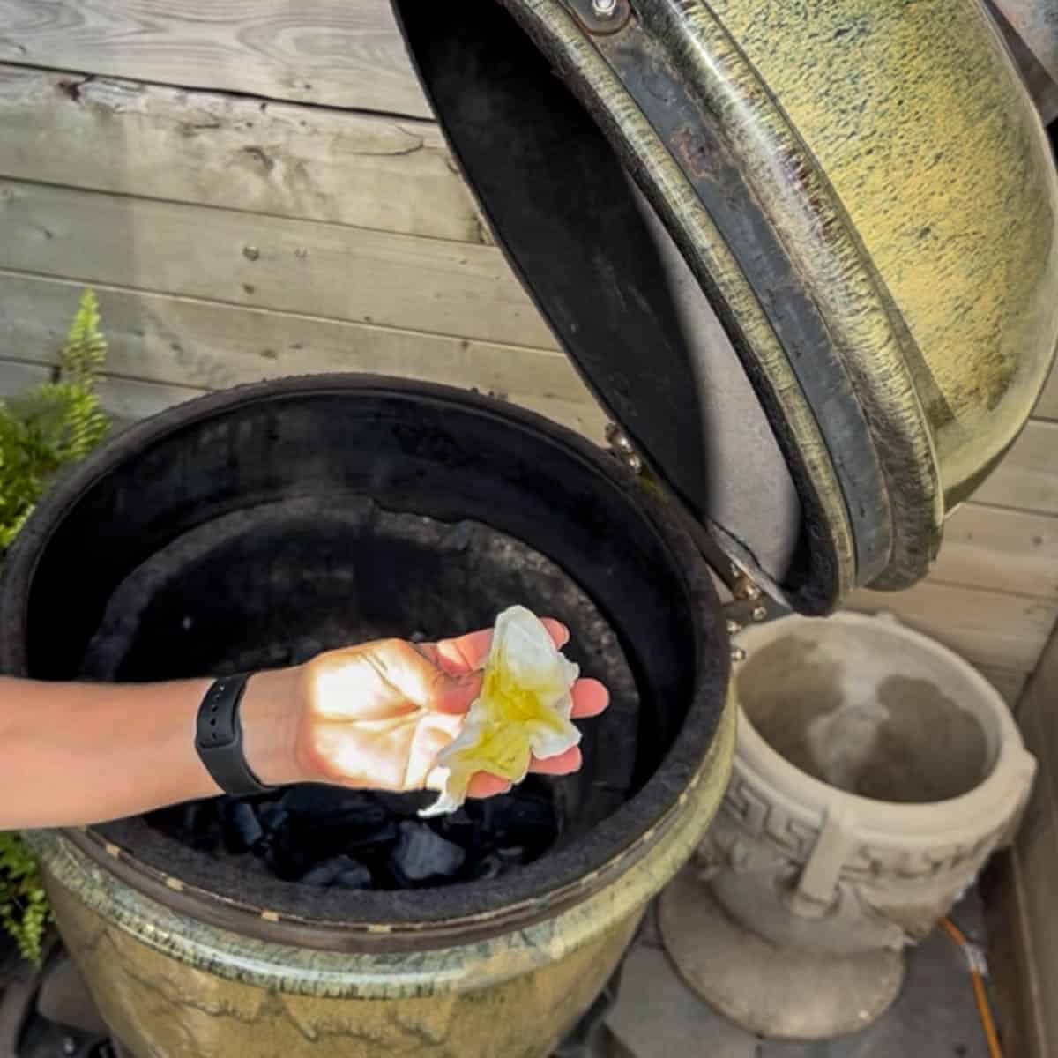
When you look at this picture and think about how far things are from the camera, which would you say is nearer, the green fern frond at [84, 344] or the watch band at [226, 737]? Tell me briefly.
the watch band
